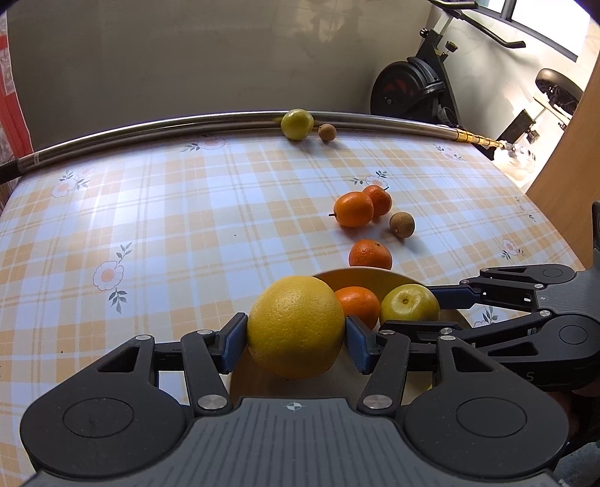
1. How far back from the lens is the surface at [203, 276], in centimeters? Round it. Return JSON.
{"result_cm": 22}
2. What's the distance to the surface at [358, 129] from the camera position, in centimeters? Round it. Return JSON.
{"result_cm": 45}
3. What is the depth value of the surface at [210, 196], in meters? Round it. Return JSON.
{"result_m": 0.28}
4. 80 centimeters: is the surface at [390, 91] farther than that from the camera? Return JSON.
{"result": true}
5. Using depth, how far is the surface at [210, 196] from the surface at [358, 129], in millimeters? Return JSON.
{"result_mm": 302}
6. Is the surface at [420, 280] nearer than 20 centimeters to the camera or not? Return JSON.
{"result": false}
